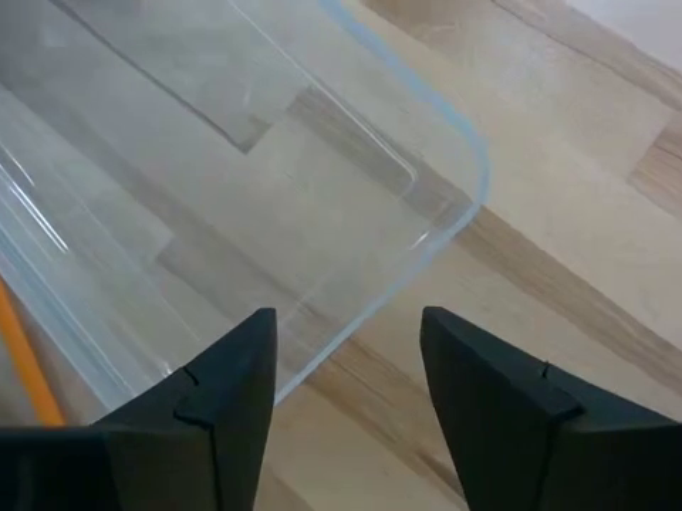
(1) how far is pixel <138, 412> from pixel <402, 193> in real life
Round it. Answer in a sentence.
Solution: Pixel <402, 193> and pixel <138, 412> are 0.15 m apart.
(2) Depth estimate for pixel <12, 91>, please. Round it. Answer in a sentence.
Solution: Looking through the camera, pixel <12, 91> is about 0.20 m away.
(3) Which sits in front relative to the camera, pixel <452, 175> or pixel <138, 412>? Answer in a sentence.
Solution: Comparing how far pixel <452, 175> and pixel <138, 412> are from the camera, the nearer is pixel <138, 412>.
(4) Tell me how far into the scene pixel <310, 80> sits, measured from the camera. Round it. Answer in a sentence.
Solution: In camera coordinates, pixel <310, 80> has a depth of 0.20 m.
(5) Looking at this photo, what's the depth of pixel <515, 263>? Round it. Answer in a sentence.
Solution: The depth of pixel <515, 263> is 0.19 m.
